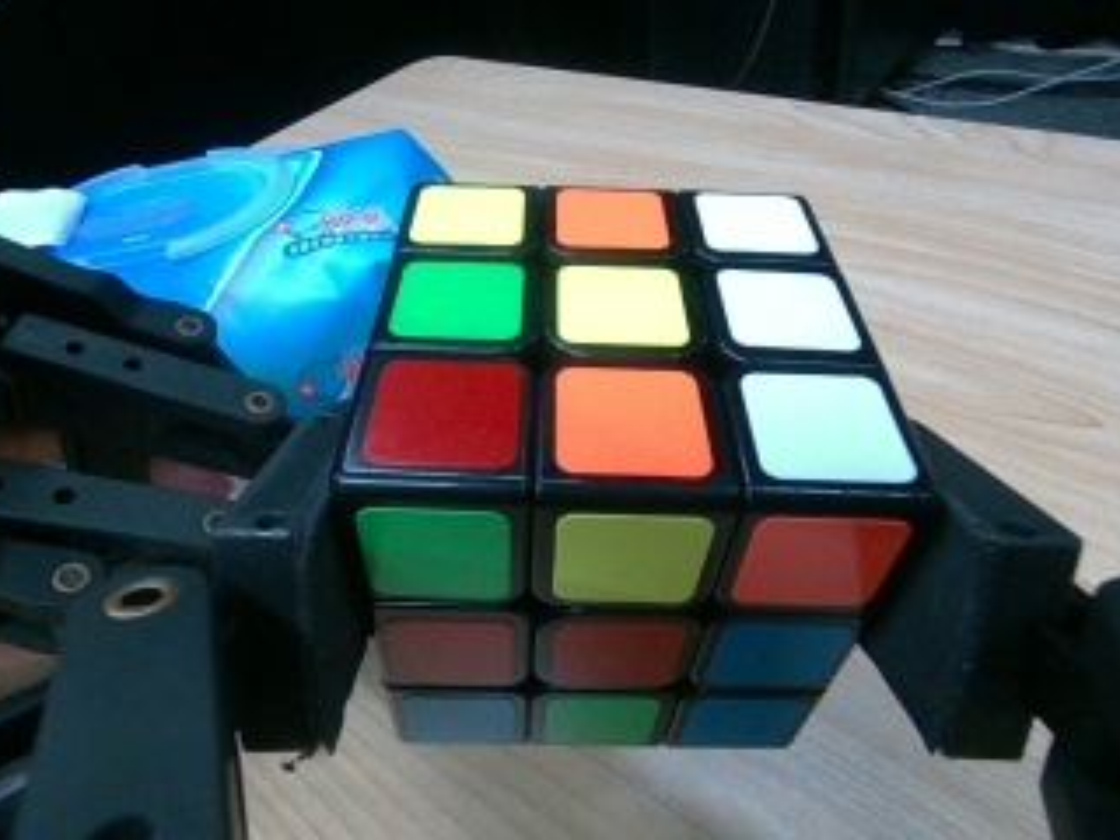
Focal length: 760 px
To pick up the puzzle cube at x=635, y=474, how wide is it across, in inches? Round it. Roughly 2 inches
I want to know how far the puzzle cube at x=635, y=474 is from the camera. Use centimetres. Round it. Roughly 7 centimetres
